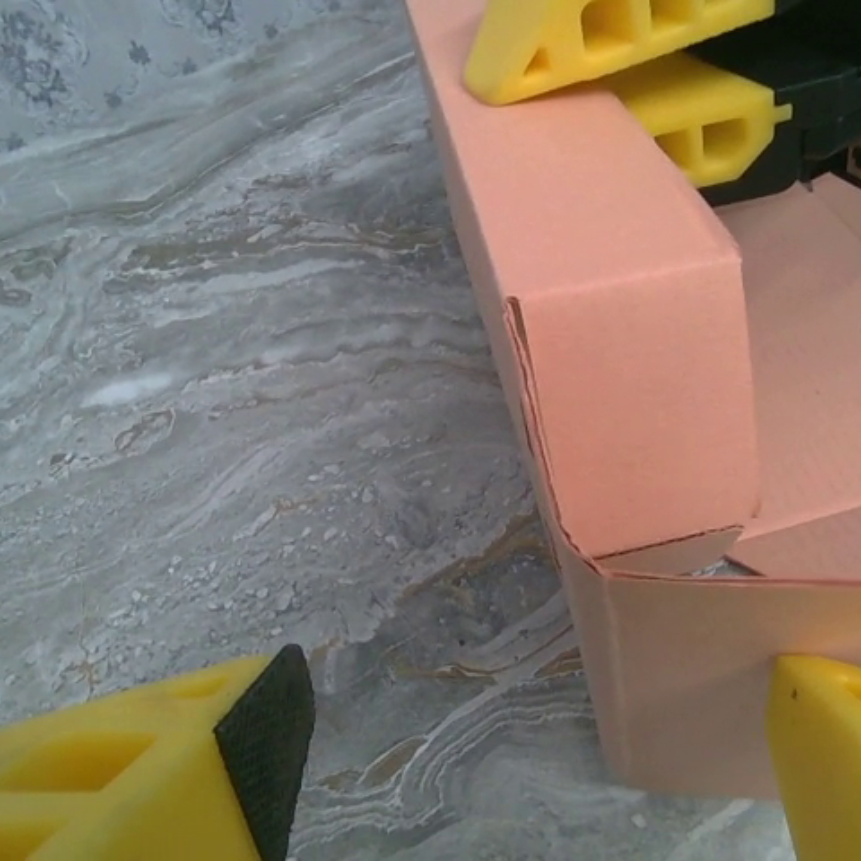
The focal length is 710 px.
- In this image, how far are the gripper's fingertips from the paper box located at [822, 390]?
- 163 millimeters in a straight line.
